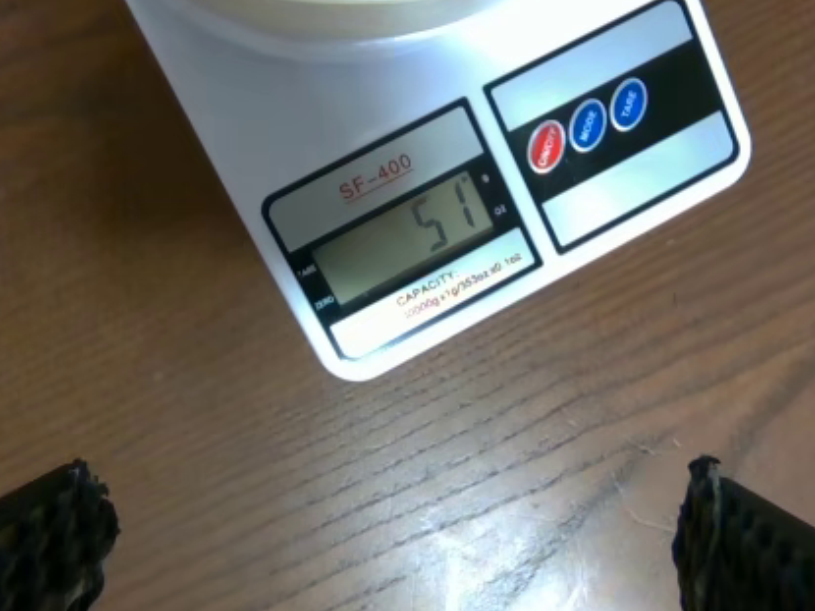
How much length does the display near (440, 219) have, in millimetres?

51

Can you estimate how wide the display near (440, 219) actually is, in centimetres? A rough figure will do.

2

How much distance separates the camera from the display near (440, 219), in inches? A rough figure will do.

7

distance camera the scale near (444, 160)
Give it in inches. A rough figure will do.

7

